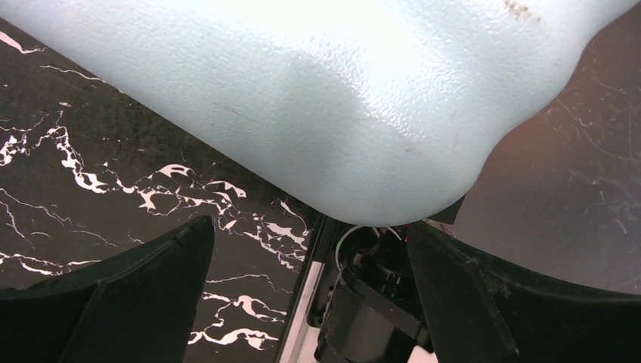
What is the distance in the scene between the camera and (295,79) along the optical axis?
7.2cm

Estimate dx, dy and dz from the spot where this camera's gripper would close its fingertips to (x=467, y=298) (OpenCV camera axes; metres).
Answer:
(0.045, 0.014, -0.058)

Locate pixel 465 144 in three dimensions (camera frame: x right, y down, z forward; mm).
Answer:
(37, -10, 80)

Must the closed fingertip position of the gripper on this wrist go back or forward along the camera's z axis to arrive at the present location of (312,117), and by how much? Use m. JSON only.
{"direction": "back", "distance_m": 0.074}

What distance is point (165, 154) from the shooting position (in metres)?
0.285

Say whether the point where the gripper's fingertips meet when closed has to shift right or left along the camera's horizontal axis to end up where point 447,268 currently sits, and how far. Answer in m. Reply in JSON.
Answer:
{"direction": "right", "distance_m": 0.045}

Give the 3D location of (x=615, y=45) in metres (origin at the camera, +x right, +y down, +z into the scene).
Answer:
(0.270, -0.124, 0.290)

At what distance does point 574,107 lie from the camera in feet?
0.993

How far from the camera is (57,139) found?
27.4 centimetres

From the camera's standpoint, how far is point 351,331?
196 mm

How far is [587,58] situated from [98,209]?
46.2cm

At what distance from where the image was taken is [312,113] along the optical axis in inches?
2.96

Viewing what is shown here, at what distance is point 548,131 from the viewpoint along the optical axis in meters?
0.307

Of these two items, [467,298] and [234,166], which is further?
[234,166]

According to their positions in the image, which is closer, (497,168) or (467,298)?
(467,298)

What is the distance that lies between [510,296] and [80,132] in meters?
0.323

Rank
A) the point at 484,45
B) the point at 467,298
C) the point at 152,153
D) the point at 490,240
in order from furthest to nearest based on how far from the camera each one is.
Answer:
the point at 490,240 > the point at 152,153 > the point at 467,298 > the point at 484,45

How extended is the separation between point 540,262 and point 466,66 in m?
0.364

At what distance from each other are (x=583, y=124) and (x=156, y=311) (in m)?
0.383

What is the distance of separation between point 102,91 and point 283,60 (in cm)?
26.4

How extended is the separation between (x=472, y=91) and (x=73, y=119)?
31.0 cm

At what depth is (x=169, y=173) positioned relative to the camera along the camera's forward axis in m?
0.289

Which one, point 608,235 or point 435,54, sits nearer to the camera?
point 435,54

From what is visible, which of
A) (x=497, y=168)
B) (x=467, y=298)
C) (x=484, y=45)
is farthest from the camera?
(x=497, y=168)

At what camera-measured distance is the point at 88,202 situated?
0.290m

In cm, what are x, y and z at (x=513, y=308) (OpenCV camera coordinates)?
(4.3, 2.7, 7.0)

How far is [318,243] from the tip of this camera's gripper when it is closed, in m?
0.175
